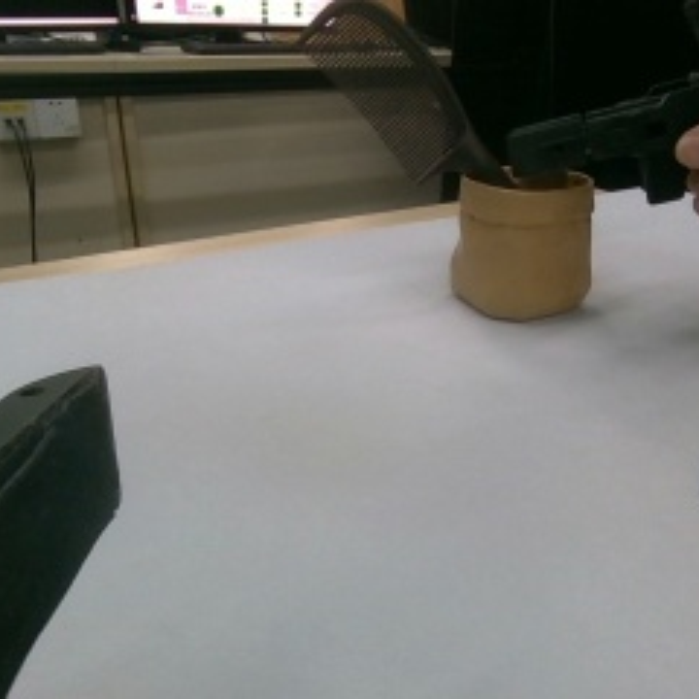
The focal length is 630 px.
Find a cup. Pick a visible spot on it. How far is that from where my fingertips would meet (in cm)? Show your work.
Where the fingertips would meet: at (401, 392), depth: about 11.4 cm
Cup: at (519, 263), depth: about 35.7 cm
Forward = object depth - fingertip depth = 35.7 - 11.4 = 24.3 cm
Right of the fingertips: about 8.8 cm
Down from the fingertips: about -5.6 cm
Total distance = sqrt(forward^2 + right^2 + down^2) = sqrt(24.3^2 + 8.8^2 + (-5.6)^2) = 26.4 cm
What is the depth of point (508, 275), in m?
0.36
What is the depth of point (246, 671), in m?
0.17
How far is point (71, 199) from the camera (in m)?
1.43
